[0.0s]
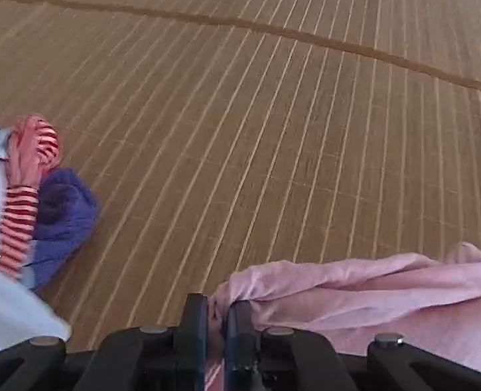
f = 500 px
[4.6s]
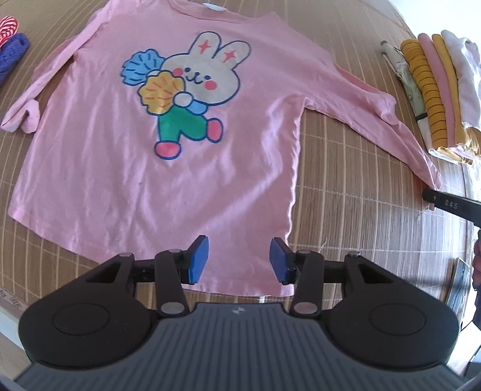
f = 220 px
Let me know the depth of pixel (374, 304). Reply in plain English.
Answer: The estimated depth of pixel (374, 304) from the camera is 2.3 in.
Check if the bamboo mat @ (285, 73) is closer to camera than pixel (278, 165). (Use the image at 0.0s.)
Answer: No.
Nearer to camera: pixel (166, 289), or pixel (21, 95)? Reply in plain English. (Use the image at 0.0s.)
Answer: Out of pixel (166, 289) and pixel (21, 95), closest to the camera is pixel (166, 289).
